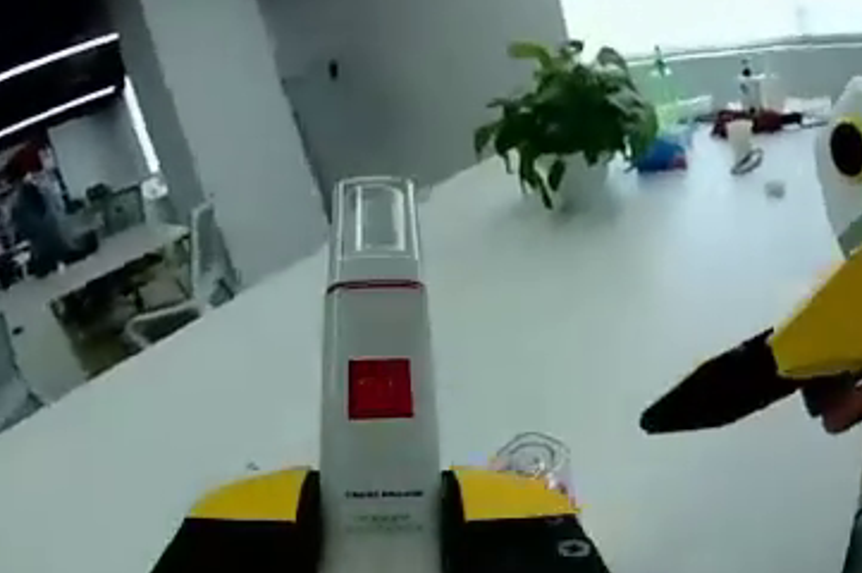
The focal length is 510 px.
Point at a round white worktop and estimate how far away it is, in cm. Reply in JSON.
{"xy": [593, 325], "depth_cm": 60.8}
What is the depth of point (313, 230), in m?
3.27
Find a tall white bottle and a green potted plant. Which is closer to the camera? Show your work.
Tall white bottle: pixel (378, 385), depth ≈ 10.9 cm
Green potted plant: pixel (564, 115), depth ≈ 89.8 cm
Depths: 10.9 < 89.8
Closer: tall white bottle
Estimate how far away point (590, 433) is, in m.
0.44
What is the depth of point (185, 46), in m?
2.67
